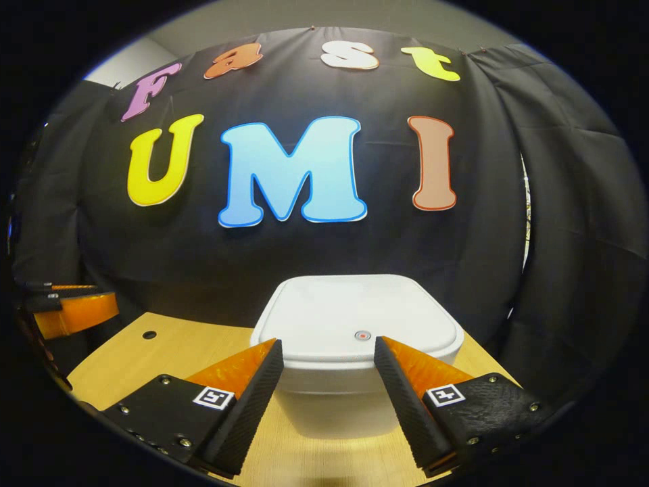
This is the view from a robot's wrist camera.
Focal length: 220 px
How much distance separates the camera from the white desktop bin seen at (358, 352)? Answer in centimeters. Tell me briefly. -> Looking through the camera, the white desktop bin seen at (358, 352) is about 14.4 cm away.
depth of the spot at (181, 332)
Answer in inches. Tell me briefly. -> Along the camera's viewing axis, the spot at (181, 332) is 19.8 in out.
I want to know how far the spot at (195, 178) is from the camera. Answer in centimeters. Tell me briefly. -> In this image, the depth of the spot at (195, 178) is roughly 45.3 cm.
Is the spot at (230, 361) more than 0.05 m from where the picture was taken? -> yes
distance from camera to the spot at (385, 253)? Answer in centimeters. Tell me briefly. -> The spot at (385, 253) lies at roughly 50.7 cm from the camera.
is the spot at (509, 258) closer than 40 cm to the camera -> no
